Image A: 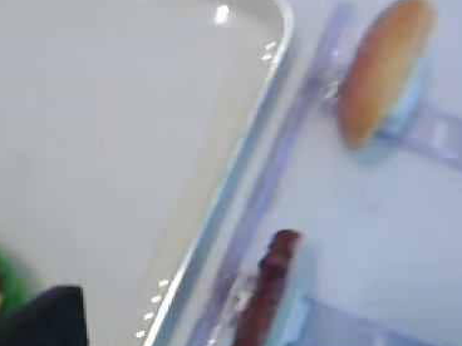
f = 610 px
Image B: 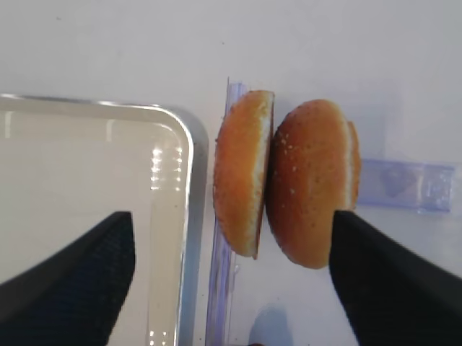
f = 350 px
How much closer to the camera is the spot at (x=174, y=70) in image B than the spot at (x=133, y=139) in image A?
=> 16.1 cm.
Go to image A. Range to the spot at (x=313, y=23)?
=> 43.4 cm.
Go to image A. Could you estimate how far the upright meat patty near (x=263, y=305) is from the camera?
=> 29.9 cm.
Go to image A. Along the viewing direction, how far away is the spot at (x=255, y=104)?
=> 40.8 cm.
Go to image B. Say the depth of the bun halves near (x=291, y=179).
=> 17.2 cm.
